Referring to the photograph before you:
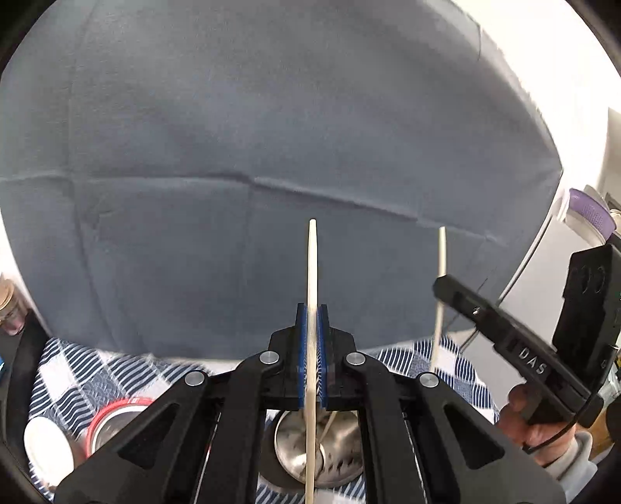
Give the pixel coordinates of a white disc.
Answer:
(47, 446)

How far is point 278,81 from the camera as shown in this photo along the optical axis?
0.159 meters

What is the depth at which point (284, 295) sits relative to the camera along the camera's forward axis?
0.301m

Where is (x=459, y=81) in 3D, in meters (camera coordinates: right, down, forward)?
(0.180, -0.206, 0.188)

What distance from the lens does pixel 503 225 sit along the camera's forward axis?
1.218 feet

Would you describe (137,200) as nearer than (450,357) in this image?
Yes

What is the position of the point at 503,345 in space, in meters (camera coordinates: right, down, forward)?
(0.114, 0.055, 0.098)

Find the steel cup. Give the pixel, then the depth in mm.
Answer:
(342,446), 205 mm

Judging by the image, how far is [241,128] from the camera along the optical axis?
0.173 metres

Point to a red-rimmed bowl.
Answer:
[113, 423]

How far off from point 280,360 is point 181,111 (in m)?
0.192

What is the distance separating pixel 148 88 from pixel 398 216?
11.68 inches

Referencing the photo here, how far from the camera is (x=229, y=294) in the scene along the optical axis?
0.274 m

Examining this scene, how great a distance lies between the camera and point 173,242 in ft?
0.700

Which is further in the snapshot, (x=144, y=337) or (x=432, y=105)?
(x=144, y=337)

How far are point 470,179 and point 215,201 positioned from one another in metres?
0.333

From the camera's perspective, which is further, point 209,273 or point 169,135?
point 209,273

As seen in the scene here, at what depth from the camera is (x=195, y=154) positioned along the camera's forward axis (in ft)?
0.568

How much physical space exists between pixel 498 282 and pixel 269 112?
0.714 m

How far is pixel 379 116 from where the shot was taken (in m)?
0.199
